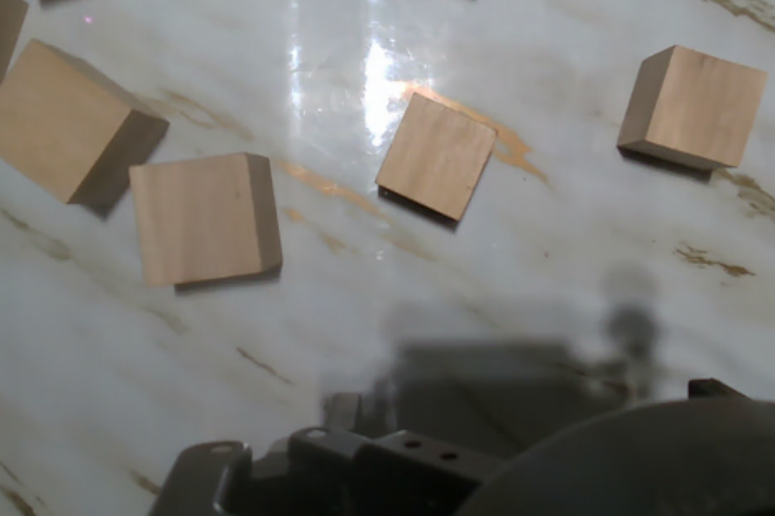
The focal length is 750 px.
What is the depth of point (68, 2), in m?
0.425
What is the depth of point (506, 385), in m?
0.430
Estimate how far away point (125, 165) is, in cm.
40.3
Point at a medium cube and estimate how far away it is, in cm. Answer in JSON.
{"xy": [437, 155], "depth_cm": 37.8}
